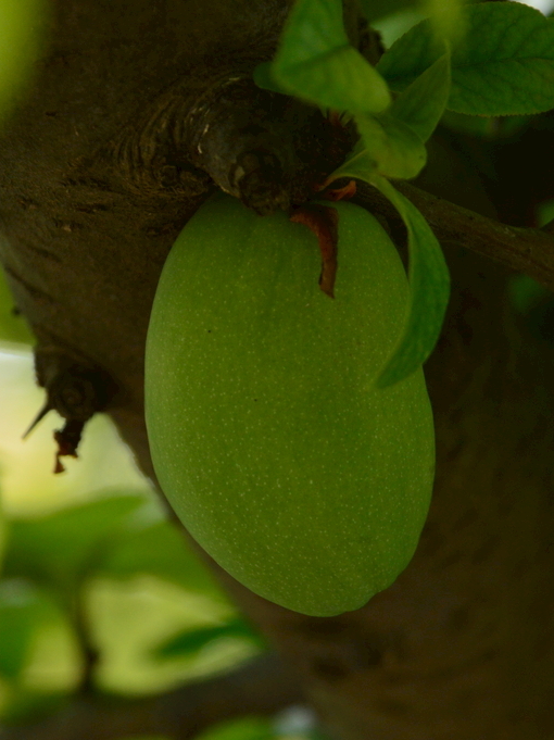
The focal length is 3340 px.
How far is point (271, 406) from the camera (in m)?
0.721
